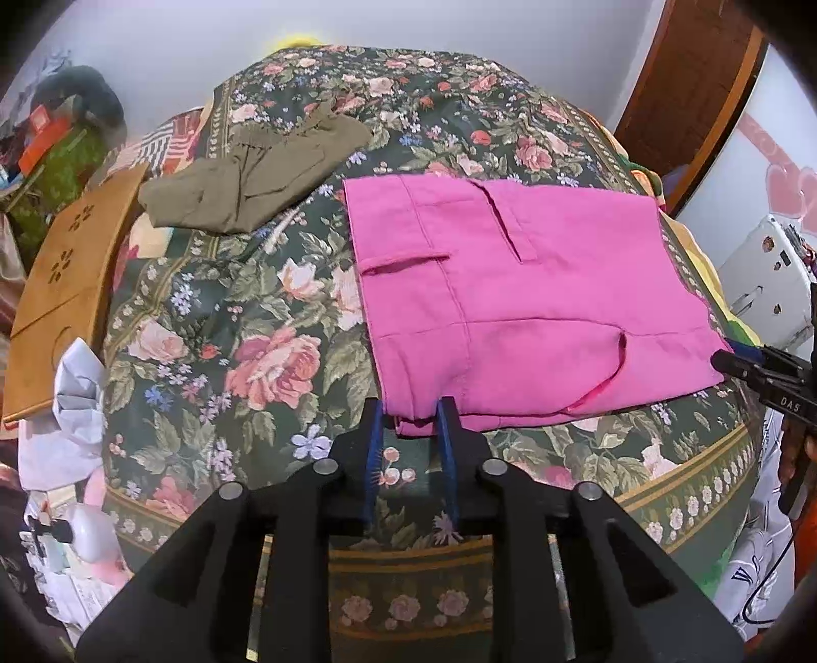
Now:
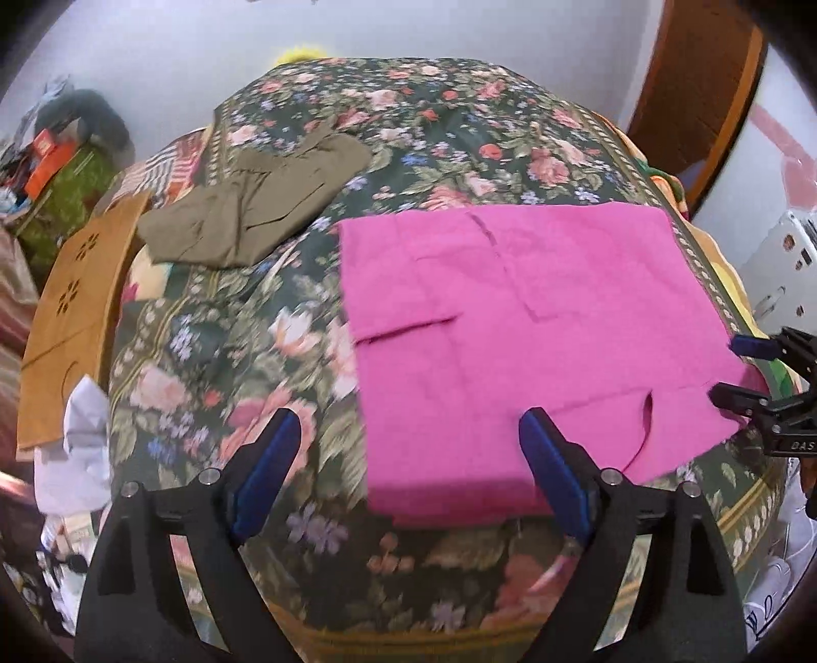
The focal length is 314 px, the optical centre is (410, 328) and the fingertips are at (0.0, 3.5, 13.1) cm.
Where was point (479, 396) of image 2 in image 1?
[471, 317]
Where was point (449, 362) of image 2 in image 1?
[445, 290]
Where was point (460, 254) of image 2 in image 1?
[458, 203]
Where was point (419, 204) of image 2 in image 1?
[416, 175]
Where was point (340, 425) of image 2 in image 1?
[345, 352]
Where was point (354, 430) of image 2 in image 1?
[359, 354]
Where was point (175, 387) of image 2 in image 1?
[173, 340]
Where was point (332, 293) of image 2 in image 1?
[335, 247]
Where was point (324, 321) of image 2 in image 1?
[328, 270]
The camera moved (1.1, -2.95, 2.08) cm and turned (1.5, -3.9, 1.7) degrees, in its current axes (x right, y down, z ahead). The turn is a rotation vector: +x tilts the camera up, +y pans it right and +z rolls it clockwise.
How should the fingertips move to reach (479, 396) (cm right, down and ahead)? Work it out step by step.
In image 1: (471, 317)
Lens distortion: small
Without the rotation = (471, 317) rotated by (-1.5, 3.9, -1.7) degrees = (493, 323)
Parallax in y = 323 - 396 = -73 px
Pixels from centre = 323 - 328 = -5 px
Depth = (focal length · move down - pixels from centre · move ahead) / parallax = (314 · (-2.95) - (-5) · 2.08) / (-73) = (-926.3 - (-10.4)) / (-73) = -915.9 / (-73) = 12.5 cm
Right of the camera ≈ 2.9 cm
Down from the camera ≈ 2.8 cm
From the fingertips = (right, down, depth) - fingertips = (2.9, 2.8, 12.5) - (0.0, 3.5, 13.1) = (2.9, -0.7, -0.6) cm
Between the fingers? maybe
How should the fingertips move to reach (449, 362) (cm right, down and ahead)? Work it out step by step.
In image 1: (445, 290)
Lens distortion: small
Without the rotation = (445, 290) rotated by (-1.5, 3.9, -1.7) degrees = (466, 297)
Parallax in y = 297 - 362 = -65 px
Pixels from centre = 297 - 328 = -31 px
Depth = (focal length · move down - pixels from centre · move ahead) / parallax = (314 · (-2.95) - (-31) · 2.08) / (-65) = (-926.3 - (-64.48)) / (-65) = -861.82 / (-65) = 13.3 cm
Right of the camera = (x - centre x) · depth / focal length = (449 - 410) · 13.3 / 314 = 1.7 cm
Down from the camera = (y - centre y) · depth / focal length = (362 - 328) · 13.3 / 314 = 1.4 cm
From the fingertips = (right, down, depth) - fingertips = (1.7, 1.4, 13.3) - (0.0, 3.5, 13.1) = (1.7, -2.1, 0.2) cm
Between the fingers? no
